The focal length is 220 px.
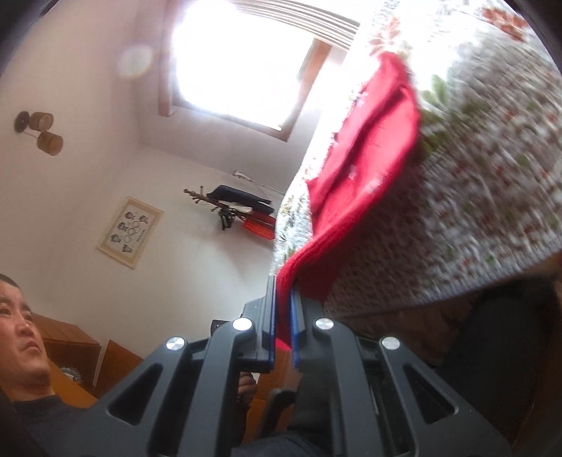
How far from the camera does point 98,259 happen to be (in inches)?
81.62

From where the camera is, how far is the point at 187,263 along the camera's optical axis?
2.459 m

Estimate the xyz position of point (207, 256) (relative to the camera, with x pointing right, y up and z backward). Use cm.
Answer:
(-94.2, -31.4, -258.0)

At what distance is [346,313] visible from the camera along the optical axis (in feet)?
1.397

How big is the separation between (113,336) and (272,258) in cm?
238.4

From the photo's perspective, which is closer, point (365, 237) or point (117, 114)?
point (365, 237)

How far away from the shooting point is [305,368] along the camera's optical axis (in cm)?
7.2

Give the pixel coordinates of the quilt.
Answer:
[491,175]

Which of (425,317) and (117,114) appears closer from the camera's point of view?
(425,317)

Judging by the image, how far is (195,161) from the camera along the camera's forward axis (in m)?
3.145

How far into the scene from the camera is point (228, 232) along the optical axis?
110.15 inches

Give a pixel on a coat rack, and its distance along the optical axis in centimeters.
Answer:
(232, 206), 257.2 centimeters

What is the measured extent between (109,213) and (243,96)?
2.450m

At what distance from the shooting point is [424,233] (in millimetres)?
238

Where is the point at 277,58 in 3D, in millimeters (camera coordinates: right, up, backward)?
(-58, 1872, -1787)

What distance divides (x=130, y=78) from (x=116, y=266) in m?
2.587

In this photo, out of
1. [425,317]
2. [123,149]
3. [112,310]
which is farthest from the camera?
[123,149]

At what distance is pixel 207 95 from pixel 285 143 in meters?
1.246

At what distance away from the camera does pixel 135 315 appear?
6.532 feet
